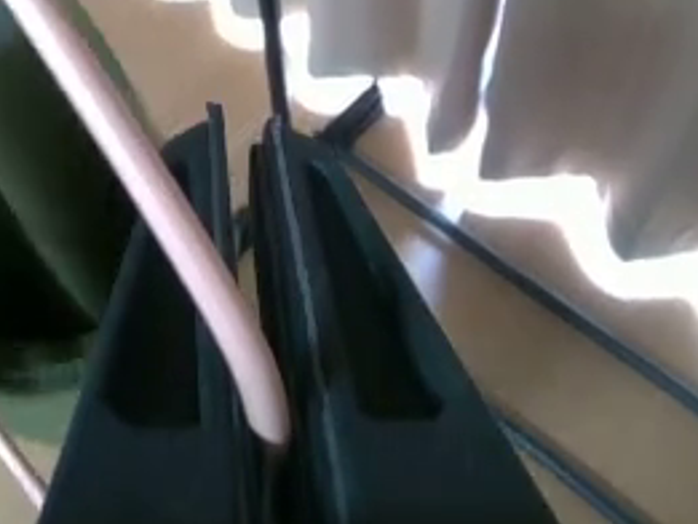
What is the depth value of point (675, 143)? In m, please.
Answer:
It's about 0.932m away.
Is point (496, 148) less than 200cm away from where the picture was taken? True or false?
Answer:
true
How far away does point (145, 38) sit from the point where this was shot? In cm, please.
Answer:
Maybe 131.0cm.
